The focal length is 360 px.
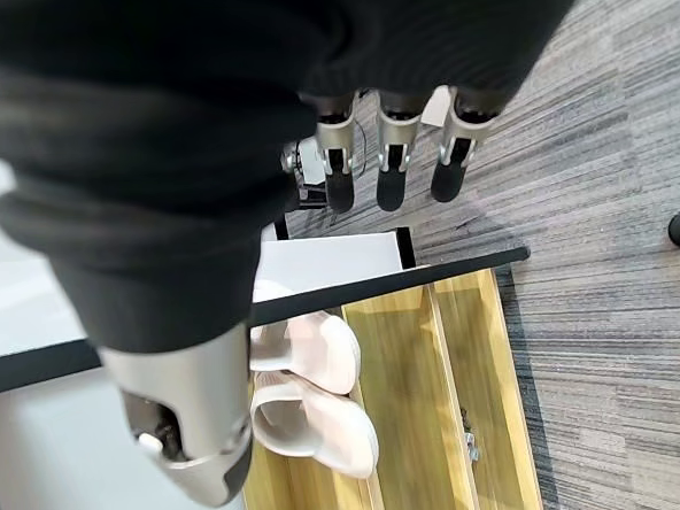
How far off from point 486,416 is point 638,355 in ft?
0.820

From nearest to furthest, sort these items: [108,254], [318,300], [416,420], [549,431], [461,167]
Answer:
[108,254]
[461,167]
[318,300]
[416,420]
[549,431]

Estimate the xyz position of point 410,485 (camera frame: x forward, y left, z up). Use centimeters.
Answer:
(55.1, -11.2, -36.6)

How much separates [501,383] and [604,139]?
0.419 metres

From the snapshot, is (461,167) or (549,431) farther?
(549,431)

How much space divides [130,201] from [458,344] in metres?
0.686

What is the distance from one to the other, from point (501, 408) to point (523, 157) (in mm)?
443

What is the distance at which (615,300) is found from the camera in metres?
0.579

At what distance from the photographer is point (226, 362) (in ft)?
0.197

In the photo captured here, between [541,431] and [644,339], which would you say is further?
[541,431]

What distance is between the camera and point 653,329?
0.547 m

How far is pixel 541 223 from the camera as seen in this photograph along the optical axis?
64.7 centimetres

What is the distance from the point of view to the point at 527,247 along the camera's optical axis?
2.189 feet

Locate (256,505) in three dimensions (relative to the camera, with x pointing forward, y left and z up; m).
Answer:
(0.487, 0.119, -0.360)

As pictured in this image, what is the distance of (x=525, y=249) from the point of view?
666mm

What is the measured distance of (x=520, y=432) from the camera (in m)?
0.612

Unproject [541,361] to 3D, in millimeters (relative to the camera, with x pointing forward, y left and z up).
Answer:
(663, -369, -196)

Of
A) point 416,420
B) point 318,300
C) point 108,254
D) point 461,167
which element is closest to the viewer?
point 108,254

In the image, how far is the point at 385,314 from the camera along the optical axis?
565mm

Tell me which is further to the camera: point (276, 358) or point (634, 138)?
point (634, 138)

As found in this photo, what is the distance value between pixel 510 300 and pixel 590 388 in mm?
191

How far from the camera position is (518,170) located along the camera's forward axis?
0.671m

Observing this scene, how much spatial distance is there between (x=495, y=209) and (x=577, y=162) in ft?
0.481
